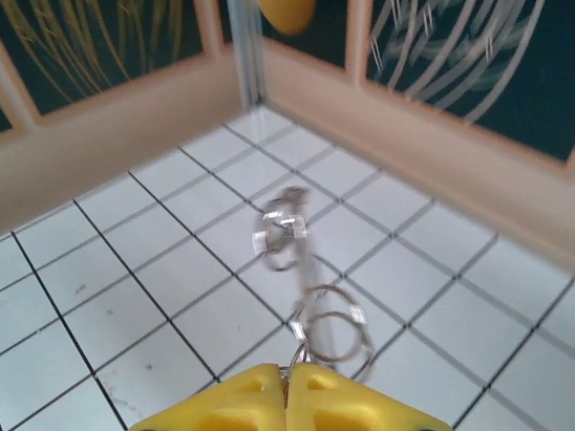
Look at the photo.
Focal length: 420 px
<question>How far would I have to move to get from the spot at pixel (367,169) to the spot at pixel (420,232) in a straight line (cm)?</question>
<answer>The distance is about 15.3 cm.</answer>
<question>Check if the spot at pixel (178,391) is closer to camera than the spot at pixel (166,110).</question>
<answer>yes</answer>
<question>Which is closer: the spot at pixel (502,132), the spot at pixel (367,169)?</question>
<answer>That would be the spot at pixel (502,132).</answer>
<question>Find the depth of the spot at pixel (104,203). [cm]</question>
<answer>Close to 65.4 cm.</answer>
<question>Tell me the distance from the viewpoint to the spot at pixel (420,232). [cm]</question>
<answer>Somewhere near 57.7 cm.</answer>
